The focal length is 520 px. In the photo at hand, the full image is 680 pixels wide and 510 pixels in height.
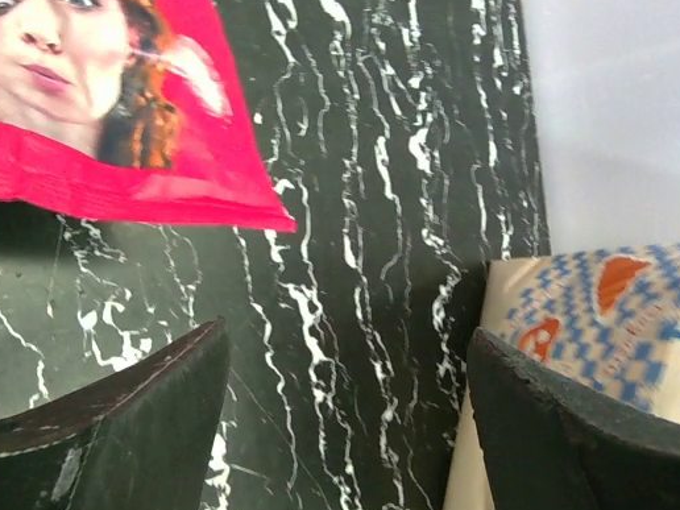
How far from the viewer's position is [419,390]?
454mm

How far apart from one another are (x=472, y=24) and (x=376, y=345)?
350 millimetres

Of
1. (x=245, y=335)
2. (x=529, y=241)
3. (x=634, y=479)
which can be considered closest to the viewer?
(x=634, y=479)

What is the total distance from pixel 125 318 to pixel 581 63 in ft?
1.94

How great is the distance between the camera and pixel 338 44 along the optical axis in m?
0.40

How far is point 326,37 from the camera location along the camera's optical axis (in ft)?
1.29

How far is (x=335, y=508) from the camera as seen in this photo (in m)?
0.38

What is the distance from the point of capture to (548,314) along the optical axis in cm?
39.7

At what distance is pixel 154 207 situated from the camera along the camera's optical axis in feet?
0.61

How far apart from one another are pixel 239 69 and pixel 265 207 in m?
0.17

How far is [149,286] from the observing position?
294 millimetres

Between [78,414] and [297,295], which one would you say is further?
[297,295]

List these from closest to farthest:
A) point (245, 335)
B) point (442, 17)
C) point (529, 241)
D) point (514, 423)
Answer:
point (514, 423) < point (245, 335) < point (442, 17) < point (529, 241)

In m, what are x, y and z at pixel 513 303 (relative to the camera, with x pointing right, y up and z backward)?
(0.152, -0.043, -0.447)

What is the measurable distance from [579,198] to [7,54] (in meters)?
0.63

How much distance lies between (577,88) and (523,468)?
637 millimetres

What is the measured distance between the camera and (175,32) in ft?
0.68

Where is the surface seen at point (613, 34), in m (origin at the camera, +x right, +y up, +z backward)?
(0.316, 0.254, -0.590)

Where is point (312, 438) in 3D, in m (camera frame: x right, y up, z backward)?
(-0.019, -0.132, -0.370)

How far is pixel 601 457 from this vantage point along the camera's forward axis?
6.7 centimetres

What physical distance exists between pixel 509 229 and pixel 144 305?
41.3cm

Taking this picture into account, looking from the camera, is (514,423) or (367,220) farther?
(367,220)

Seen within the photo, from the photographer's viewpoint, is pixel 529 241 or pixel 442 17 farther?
pixel 529 241
